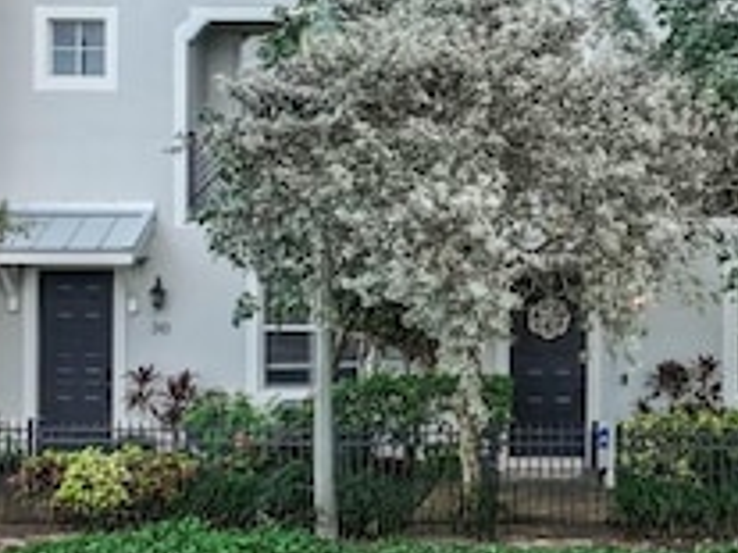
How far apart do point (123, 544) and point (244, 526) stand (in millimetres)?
2119

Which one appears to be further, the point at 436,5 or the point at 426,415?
the point at 426,415

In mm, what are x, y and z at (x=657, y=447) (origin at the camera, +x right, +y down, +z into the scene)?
(2819, 1675, 14463)

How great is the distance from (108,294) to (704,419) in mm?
8044

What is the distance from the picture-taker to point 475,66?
11648mm

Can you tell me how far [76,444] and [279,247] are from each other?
16.6 ft

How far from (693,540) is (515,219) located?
3.98 m

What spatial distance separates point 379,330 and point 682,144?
4.40 metres

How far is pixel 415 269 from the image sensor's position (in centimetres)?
1160

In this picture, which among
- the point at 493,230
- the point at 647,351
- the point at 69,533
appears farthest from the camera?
the point at 647,351

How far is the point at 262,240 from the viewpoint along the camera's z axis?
42.6ft

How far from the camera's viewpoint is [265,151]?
40.7ft

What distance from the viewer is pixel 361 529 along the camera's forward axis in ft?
45.9

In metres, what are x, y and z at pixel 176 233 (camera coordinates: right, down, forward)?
(-2.37, -0.55, 19.24)

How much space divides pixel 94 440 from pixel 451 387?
3.89m

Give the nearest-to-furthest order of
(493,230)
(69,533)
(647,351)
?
(493,230) < (69,533) < (647,351)

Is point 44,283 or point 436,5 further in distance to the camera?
point 44,283

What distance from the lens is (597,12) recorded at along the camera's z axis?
12996mm

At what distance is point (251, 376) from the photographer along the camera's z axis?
19275mm

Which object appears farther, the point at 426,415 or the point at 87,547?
the point at 426,415

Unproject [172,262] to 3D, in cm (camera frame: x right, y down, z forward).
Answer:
(-241, -19, 1928)

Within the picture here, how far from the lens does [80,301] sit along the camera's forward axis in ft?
63.8

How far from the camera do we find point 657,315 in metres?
18.6
